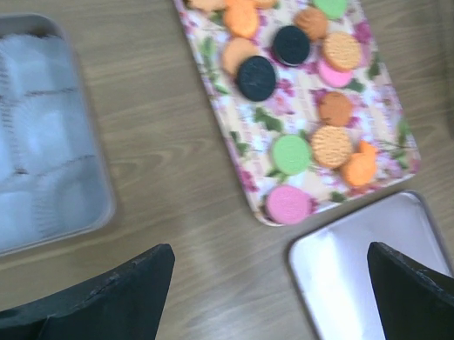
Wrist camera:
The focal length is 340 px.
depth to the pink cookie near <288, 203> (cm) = 35.3
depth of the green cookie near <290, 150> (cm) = 36.7
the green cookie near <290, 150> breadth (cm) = 4.3
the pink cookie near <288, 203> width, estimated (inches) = 1.8
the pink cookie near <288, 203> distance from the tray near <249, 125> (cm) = 9.5
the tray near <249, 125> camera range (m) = 0.366
